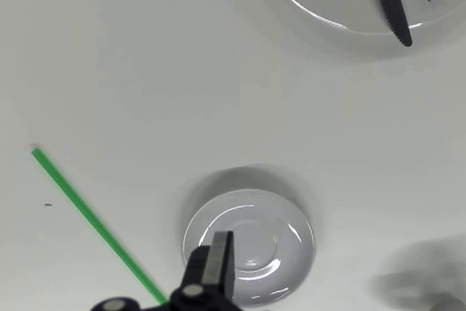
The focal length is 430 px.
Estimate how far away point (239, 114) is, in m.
0.428
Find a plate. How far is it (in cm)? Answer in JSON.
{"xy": [252, 212], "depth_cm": 46.6}
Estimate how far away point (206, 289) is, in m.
0.116
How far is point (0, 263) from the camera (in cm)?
47.6
